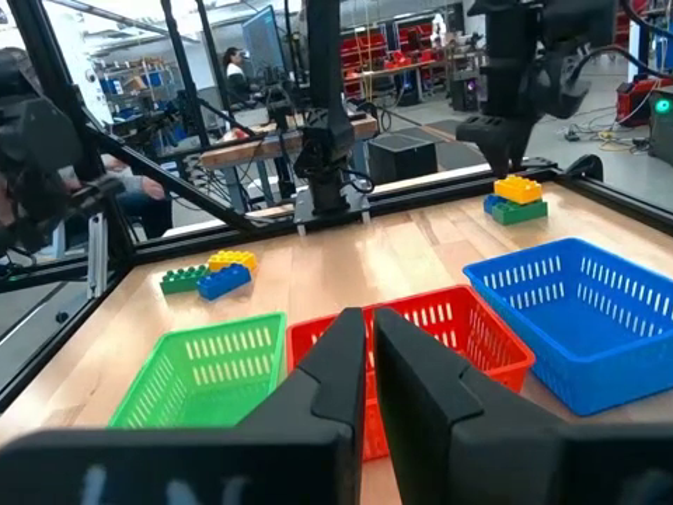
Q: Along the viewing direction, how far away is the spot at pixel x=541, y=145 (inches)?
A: Close to 161.9 in.
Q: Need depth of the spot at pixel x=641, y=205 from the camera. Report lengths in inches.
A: Roughly 21.5 in.
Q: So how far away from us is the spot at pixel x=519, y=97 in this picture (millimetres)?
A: The spot at pixel x=519, y=97 sits about 532 mm away.
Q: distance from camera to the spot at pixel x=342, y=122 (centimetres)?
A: The camera is 70.1 cm from the spot at pixel x=342, y=122.
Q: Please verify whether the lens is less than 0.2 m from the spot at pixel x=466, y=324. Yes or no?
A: No
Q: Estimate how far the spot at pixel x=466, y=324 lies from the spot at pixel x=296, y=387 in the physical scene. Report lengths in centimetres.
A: Best guess: 32.0 cm.
